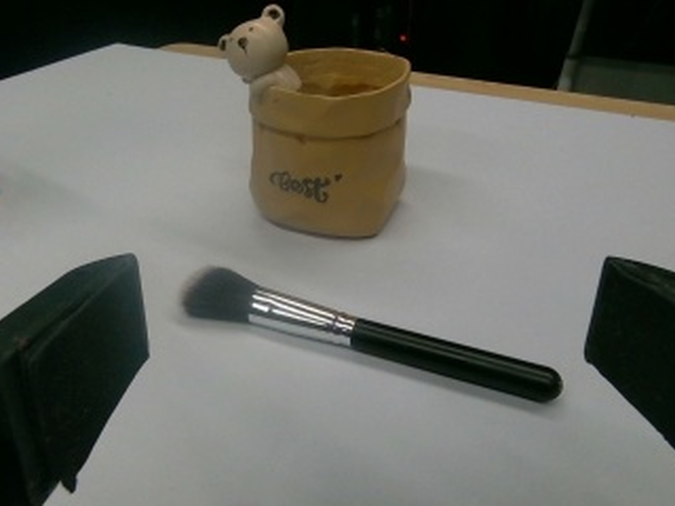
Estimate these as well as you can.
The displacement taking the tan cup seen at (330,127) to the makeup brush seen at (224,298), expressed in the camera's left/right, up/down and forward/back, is 0.044 metres to the left, 0.073 metres down and 0.005 metres back.
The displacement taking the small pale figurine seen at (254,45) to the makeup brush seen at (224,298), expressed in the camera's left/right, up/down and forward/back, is 0.012 metres to the left, 0.106 metres down and 0.001 metres forward.
